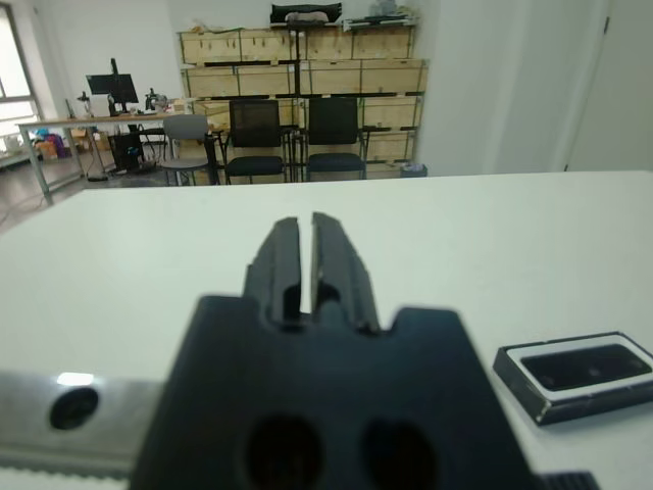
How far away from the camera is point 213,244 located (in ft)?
1.445

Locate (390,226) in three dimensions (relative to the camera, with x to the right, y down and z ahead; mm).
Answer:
(125, -33, 478)

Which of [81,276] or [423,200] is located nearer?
[81,276]

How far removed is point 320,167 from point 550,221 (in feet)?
7.733

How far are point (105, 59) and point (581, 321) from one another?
4910mm

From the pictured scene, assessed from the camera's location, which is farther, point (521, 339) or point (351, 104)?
point (351, 104)

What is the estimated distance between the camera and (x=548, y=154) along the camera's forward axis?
227.7 cm

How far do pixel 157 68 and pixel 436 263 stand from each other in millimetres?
4379

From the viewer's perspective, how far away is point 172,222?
516 millimetres

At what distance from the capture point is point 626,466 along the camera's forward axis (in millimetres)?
163

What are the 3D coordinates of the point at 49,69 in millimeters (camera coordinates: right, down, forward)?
(-3311, -2236, 3682)

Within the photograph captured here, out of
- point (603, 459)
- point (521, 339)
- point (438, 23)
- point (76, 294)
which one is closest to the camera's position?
point (603, 459)

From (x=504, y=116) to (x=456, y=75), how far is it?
53.0cm

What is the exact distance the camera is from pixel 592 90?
78.42 inches

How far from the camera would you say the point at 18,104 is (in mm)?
3760

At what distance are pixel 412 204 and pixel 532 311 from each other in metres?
0.290

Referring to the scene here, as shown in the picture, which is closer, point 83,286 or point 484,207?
point 83,286

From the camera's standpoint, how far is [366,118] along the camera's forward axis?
299.3 centimetres

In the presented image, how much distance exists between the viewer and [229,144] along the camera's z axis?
2.852 meters

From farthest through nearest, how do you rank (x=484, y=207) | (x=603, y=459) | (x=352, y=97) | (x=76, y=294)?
1. (x=352, y=97)
2. (x=484, y=207)
3. (x=76, y=294)
4. (x=603, y=459)

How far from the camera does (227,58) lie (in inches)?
117.95

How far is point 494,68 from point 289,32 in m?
1.850

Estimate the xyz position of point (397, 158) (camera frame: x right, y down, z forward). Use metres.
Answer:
(0.901, -0.922, 3.151)
